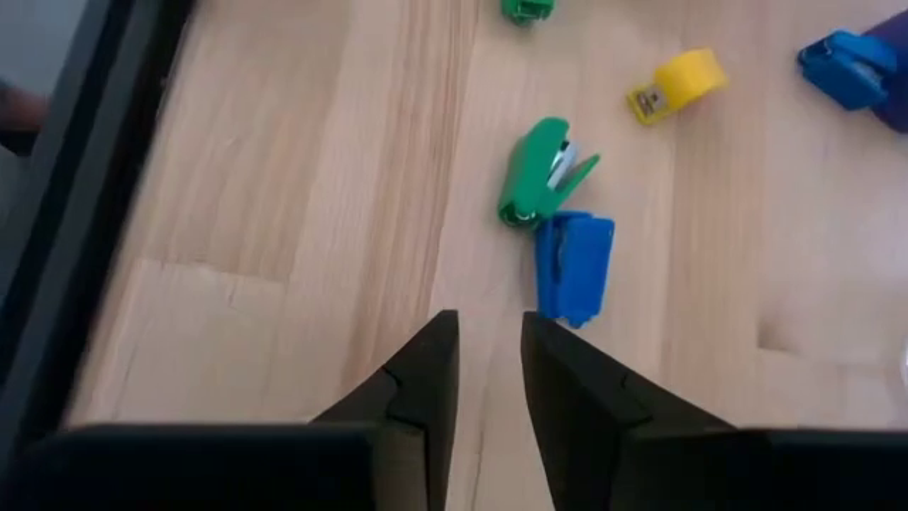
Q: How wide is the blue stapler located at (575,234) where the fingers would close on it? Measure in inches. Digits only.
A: 0.9
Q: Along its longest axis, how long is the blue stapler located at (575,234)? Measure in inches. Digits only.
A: 1.4
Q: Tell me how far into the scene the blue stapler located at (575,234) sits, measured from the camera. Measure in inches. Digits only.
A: 6.0
